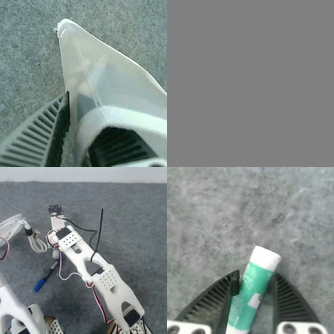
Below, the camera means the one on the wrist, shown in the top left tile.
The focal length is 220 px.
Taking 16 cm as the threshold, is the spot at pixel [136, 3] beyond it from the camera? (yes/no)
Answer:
Yes.
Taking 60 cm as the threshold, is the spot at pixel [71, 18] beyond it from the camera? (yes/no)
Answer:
No.
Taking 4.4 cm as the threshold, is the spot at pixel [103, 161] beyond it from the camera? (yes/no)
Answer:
Yes.
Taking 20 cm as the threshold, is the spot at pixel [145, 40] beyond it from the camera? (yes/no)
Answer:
Yes.
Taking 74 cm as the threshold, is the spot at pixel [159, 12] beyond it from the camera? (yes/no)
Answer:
No.
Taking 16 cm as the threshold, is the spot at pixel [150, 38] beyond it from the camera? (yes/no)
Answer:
Yes.
